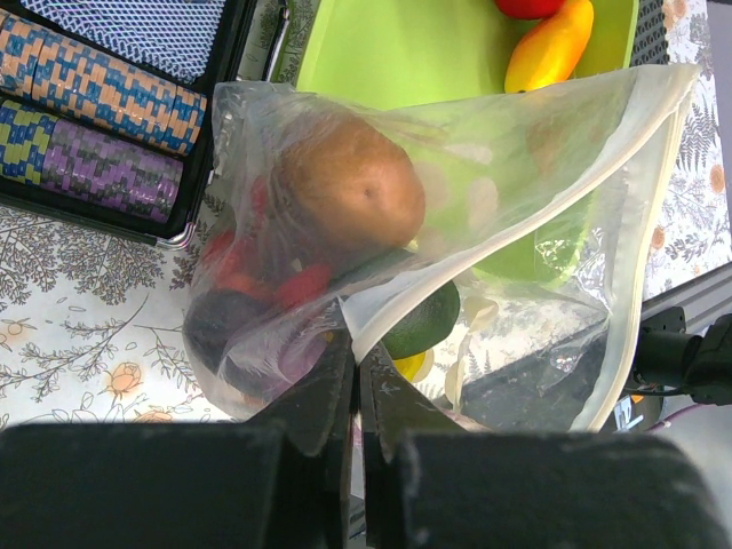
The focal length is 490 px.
Prompt: Please compare pixel (109,68) and pixel (126,355) and say which is nearer to the camera.
Response: pixel (109,68)

Prompt: Please compare pixel (697,397) and pixel (105,415) and say which is nearer to the camera.
Response: pixel (105,415)

Prompt: Please compare pixel (729,235) and pixel (173,363) and say which is nearer to the camera.
Response: pixel (173,363)

Prompt: So is pixel (700,437) further from the camera than 200 cm, would you say? (Y/N)
Response: N

Prompt: How far is pixel (700,437) away from pixel (173,363) (centimeters)? Leave out the unit.
Response: 70.4

